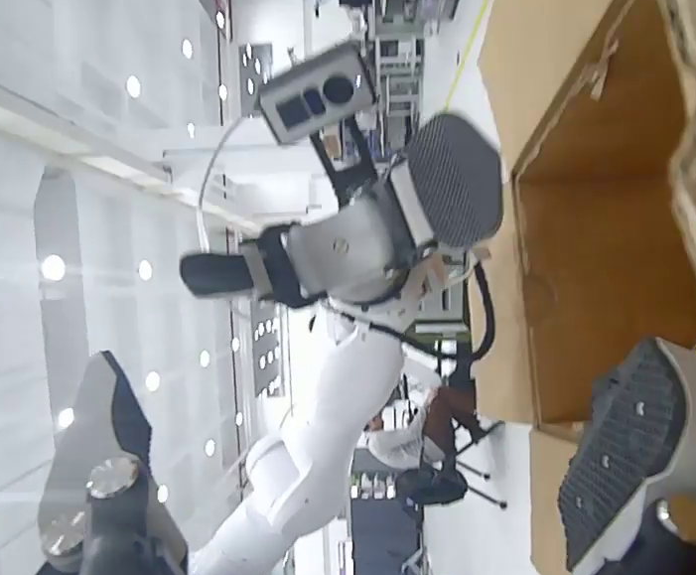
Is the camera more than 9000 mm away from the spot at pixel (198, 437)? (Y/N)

N.

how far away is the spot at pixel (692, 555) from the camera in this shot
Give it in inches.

Approximately 2 in.

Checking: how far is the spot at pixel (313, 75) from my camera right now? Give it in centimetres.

Approximately 28 cm.

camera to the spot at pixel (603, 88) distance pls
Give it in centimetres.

Approximately 27 cm.

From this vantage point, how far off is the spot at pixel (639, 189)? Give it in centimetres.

Approximately 45 cm.

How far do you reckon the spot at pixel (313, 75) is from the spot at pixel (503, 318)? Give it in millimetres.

Approximately 313 mm.

